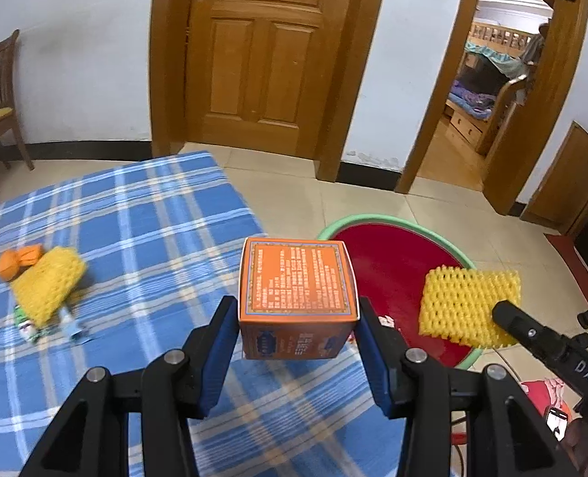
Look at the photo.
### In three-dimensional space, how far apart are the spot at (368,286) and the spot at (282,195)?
about 88 centimeters

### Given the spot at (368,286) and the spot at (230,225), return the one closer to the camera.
the spot at (230,225)

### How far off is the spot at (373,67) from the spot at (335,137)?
about 39 centimeters

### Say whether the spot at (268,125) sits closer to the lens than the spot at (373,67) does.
nope

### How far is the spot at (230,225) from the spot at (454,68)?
about 131 centimeters

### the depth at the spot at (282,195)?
about 129 centimeters

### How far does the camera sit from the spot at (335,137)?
about 127 centimeters

